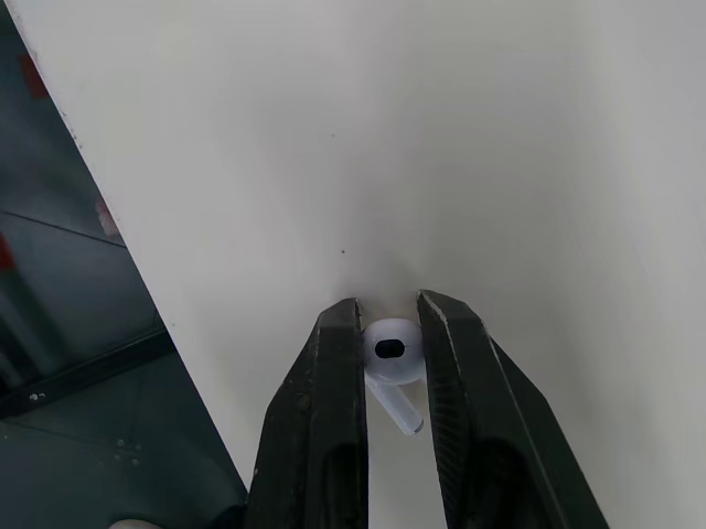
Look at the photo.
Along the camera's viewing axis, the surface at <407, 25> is 4 inches out.
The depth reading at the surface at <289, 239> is 4 inches.
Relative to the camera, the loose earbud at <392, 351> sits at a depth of 4 inches.
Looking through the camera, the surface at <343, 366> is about 3 inches away.
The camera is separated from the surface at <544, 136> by 4 inches.
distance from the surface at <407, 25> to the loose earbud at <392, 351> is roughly 3 inches
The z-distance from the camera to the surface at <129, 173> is 4 inches.
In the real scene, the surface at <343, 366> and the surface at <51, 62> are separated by 4 inches, point to point.
